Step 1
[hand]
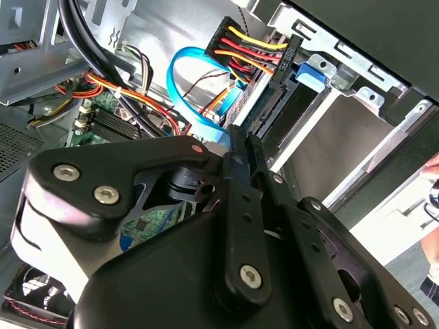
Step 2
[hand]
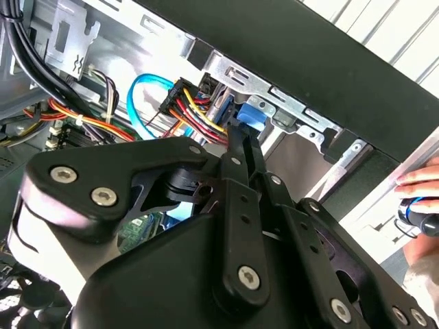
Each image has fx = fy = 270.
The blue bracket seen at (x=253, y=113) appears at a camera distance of 15.7 cm.
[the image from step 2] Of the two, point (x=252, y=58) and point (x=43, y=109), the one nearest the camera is point (x=252, y=58).
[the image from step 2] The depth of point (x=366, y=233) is 40.1 cm.
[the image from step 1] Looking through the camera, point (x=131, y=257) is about 6.5 cm away.
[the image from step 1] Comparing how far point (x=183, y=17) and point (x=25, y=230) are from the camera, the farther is point (x=183, y=17).
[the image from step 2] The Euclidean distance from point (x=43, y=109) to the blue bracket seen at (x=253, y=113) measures 25.4 cm.
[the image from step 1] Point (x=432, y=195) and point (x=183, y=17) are 38.1 cm apart.
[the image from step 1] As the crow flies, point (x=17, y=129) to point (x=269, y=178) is 32.3 cm.
